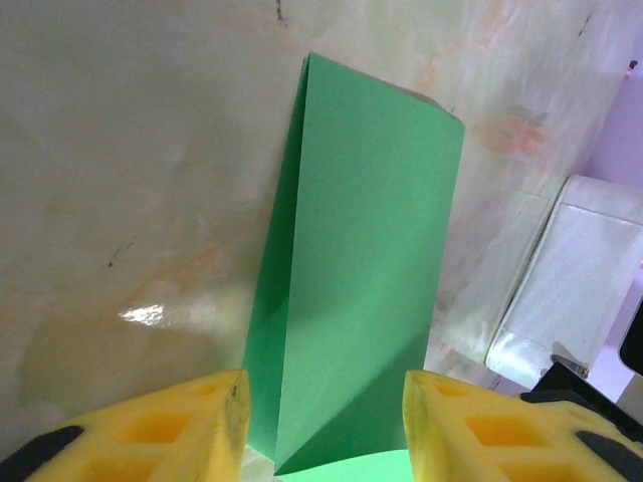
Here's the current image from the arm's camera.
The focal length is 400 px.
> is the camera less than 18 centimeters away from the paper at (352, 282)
yes
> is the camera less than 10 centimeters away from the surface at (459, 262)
no
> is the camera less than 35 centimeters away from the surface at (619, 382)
no
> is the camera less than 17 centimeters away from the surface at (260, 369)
yes
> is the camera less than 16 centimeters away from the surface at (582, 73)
no
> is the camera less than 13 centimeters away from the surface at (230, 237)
yes
